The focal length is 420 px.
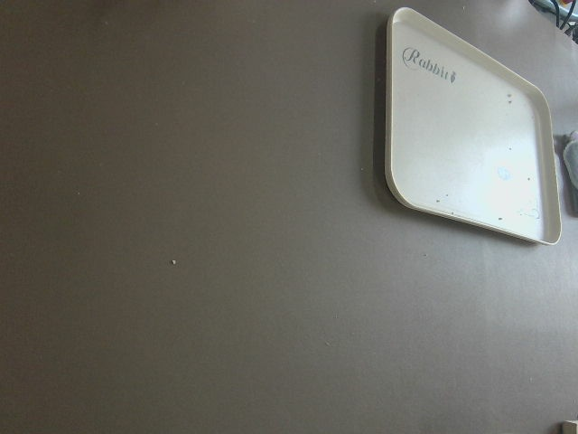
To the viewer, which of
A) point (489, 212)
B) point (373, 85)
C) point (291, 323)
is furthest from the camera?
point (489, 212)

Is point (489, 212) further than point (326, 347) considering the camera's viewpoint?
Yes

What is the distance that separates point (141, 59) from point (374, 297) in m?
0.263

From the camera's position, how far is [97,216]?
0.847 ft

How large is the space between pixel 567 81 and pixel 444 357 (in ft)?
1.706

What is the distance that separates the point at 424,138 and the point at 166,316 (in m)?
0.314

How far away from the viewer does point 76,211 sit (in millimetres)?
252

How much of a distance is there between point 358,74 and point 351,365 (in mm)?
266

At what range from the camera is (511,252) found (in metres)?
0.492

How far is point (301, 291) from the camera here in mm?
328

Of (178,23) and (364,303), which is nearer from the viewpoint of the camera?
(178,23)

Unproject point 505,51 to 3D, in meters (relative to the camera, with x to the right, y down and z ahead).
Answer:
(0.292, -0.226, 0.566)

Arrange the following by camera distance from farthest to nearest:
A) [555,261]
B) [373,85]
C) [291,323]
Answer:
[555,261] → [373,85] → [291,323]

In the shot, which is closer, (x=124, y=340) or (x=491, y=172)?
(x=124, y=340)

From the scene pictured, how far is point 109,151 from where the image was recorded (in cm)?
26.9

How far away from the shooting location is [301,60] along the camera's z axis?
369mm

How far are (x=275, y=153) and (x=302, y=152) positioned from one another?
0.091 ft

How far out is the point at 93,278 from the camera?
0.251m

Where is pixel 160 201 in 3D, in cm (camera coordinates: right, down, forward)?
(-8.6, -1.2, 28.1)

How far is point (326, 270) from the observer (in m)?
0.344

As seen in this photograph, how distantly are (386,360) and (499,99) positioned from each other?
1.219 feet

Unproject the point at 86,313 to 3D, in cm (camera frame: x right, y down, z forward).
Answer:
(-11.9, 5.5, 24.6)

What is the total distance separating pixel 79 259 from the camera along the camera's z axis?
24.8 centimetres
